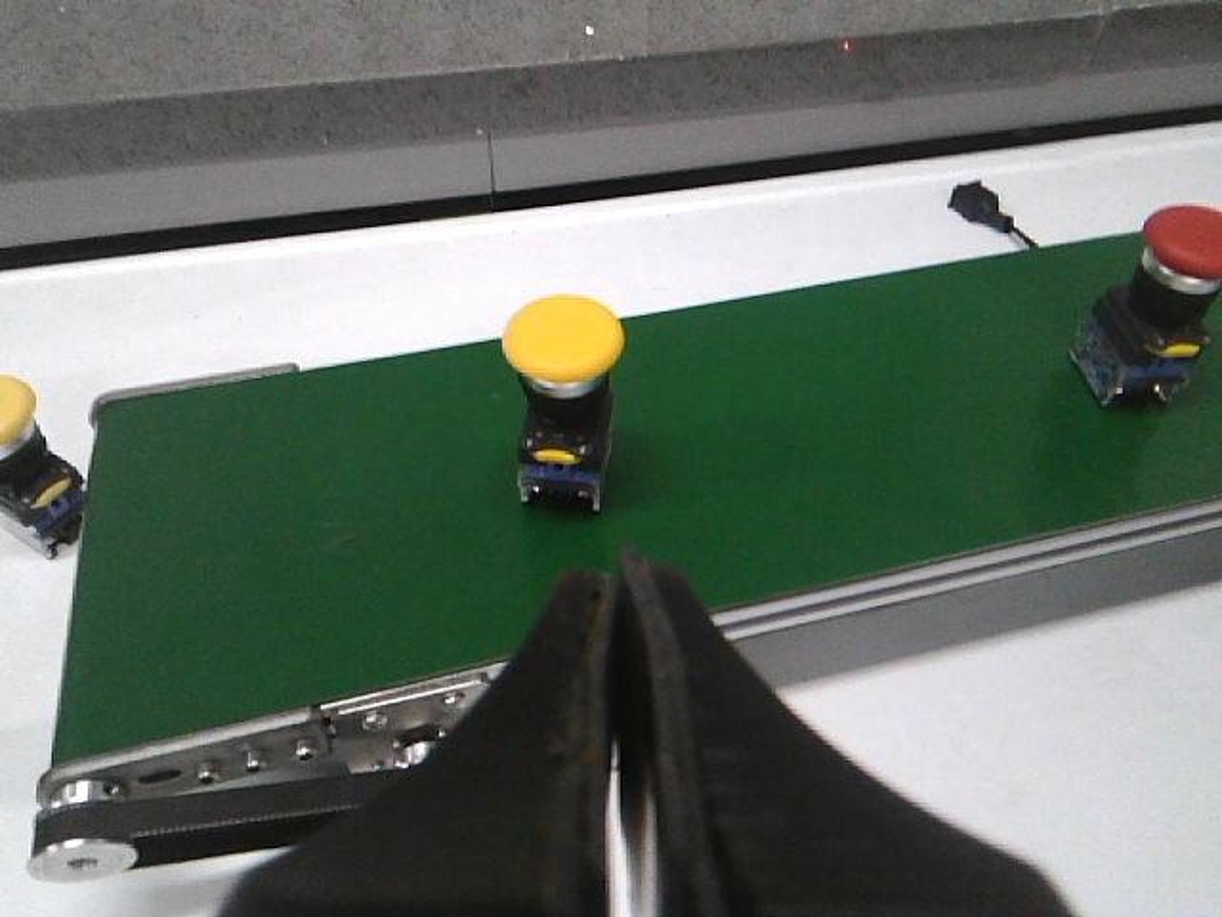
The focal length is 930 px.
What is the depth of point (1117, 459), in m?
0.36
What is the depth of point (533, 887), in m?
0.06
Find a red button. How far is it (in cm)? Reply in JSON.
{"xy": [1180, 234], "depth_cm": 33.0}
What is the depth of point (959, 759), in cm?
34.8
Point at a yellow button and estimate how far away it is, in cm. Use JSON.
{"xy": [566, 339], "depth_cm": 28.8}
